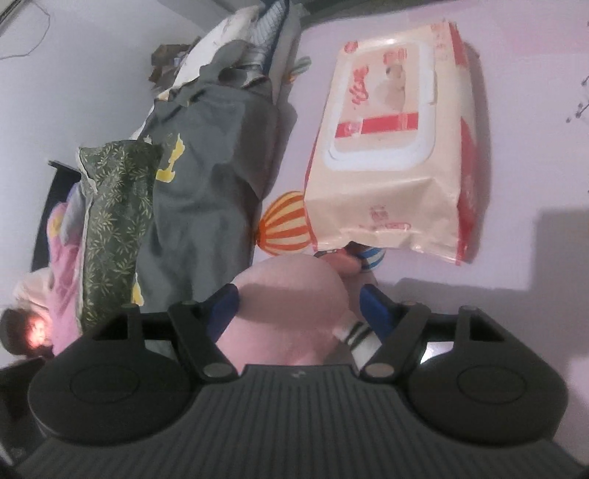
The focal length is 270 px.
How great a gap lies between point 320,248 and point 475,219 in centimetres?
10.8

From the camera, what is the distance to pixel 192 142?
287 mm

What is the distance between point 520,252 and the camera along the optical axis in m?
0.127

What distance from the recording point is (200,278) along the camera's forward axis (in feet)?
0.820

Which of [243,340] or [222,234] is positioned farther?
[222,234]

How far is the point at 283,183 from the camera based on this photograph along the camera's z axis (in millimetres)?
254

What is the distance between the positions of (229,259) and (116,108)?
248.6 centimetres

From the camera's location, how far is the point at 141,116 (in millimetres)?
2054

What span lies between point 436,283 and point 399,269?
0.028m

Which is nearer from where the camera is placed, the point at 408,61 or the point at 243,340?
the point at 243,340

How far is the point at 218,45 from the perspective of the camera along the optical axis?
13.73 inches

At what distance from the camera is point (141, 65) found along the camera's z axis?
1.941 meters

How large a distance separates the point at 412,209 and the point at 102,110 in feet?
8.545

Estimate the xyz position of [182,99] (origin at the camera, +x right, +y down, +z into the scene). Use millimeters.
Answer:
(-213, -230, 426)

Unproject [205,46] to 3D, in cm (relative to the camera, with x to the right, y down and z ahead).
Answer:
(-17.3, -33.0, 40.2)

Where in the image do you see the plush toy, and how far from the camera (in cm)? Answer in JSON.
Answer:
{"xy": [291, 287], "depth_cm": 13.0}

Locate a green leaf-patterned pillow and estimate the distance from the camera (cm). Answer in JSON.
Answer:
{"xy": [114, 228], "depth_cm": 38.8}

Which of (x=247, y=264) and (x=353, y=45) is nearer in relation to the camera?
(x=353, y=45)

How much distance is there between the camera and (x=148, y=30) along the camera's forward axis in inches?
66.92
